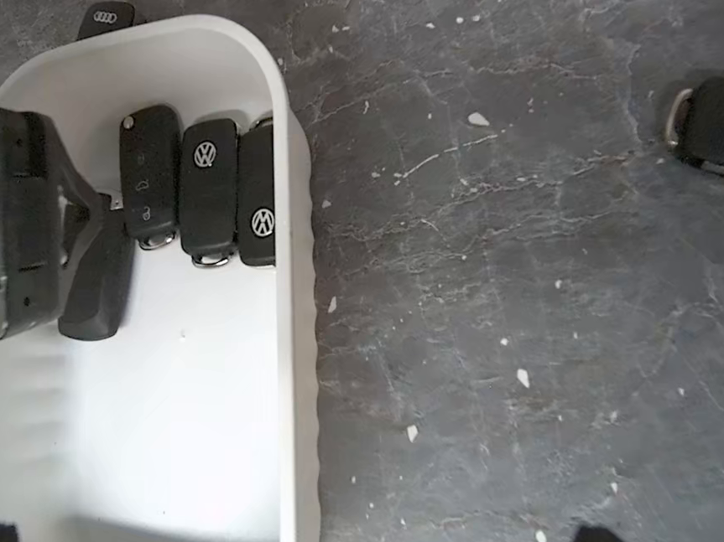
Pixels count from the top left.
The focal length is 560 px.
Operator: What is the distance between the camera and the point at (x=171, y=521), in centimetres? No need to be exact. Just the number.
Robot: 27
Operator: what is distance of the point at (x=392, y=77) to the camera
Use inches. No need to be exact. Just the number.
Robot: 11
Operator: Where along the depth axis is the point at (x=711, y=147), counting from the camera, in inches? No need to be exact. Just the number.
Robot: 9
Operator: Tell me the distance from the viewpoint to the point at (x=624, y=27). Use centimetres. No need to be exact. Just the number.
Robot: 25
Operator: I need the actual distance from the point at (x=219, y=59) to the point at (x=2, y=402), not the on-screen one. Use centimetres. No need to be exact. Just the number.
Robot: 18
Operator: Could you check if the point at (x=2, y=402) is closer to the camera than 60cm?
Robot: Yes.
